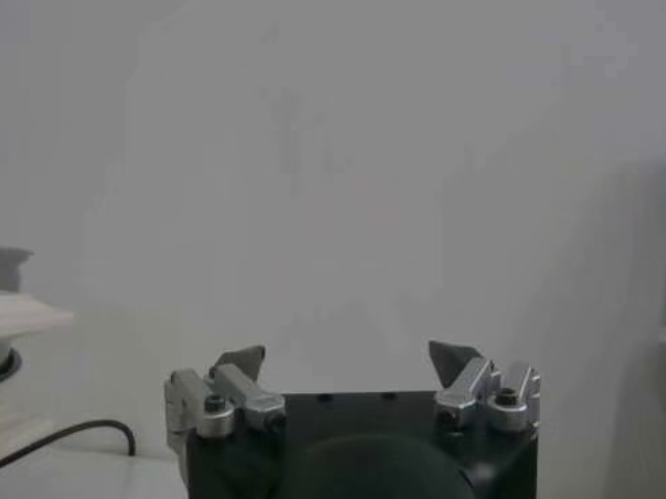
Please tell me the depth of point <438, 122> as seen from the camera. [mm]
=> About 510 mm.
Quick check: how far is point <642, 25> from point <661, 308> in mm?
=> About 339 mm.
What's the camera depth reading for point <615, 461> in mm?
=> About 506 mm.
what depth is point <640, 50> at
[mm]
=> About 530 mm.
